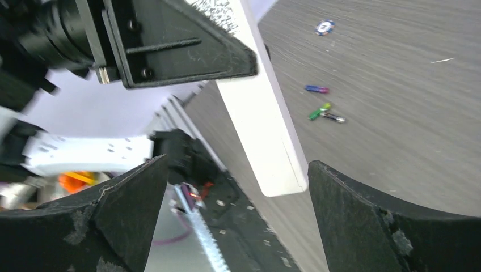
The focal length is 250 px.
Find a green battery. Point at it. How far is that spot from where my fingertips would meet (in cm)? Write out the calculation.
Where the fingertips would meet: at (236, 164), depth ≈ 14.9 cm
Green battery: at (326, 107), depth ≈ 43.5 cm
Forward = object depth - fingertip depth = 43.5 - 14.9 = 28.6 cm
Right of the fingertips ≈ 15.3 cm
Down from the fingertips ≈ -6.9 cm
Total distance = √(forward² + right² + down²) = √(28.6² + 15.3² + (-6.9)²) = 33.2 cm
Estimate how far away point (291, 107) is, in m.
0.485
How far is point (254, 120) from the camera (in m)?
0.161
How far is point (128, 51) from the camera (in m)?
0.149
